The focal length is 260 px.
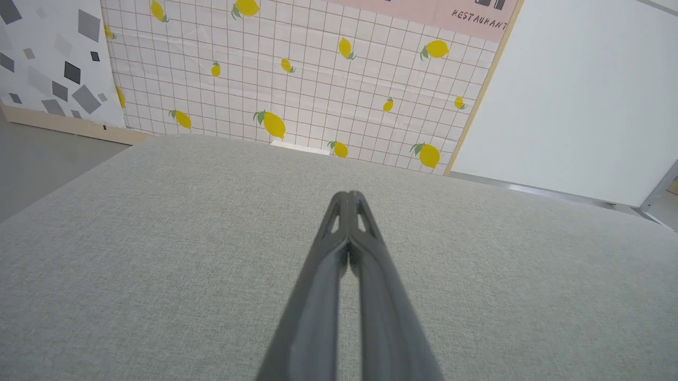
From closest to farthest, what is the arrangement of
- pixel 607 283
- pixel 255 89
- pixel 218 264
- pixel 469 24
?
pixel 218 264, pixel 607 283, pixel 469 24, pixel 255 89

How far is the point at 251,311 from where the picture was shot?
0.644 feet

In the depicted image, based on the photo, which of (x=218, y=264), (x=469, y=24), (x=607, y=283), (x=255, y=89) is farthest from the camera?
(x=255, y=89)

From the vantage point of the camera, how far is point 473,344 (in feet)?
0.662

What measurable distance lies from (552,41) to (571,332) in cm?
112.7

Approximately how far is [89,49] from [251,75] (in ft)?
1.864

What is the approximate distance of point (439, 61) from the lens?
825 millimetres

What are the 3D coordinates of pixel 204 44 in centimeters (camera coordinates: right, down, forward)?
(-43.3, -44.8, 83.2)

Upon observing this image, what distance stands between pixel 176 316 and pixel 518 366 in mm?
260

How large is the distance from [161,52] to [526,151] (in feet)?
4.934

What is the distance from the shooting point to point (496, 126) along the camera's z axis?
1.100m

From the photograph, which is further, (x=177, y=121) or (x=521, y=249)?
(x=177, y=121)

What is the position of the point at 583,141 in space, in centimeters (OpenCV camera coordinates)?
(109.9, -17.9, 111.5)

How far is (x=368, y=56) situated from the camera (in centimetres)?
83.1

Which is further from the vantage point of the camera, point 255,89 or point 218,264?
point 255,89

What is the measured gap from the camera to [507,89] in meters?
1.019

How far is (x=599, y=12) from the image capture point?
0.868 metres

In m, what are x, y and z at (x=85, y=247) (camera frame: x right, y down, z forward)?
(-0.220, 0.058, 0.218)

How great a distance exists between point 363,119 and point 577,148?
1.009 m

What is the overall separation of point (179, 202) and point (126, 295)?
119mm

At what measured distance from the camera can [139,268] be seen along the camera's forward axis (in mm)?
211

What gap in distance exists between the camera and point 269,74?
873 mm

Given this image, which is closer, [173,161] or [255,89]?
[173,161]
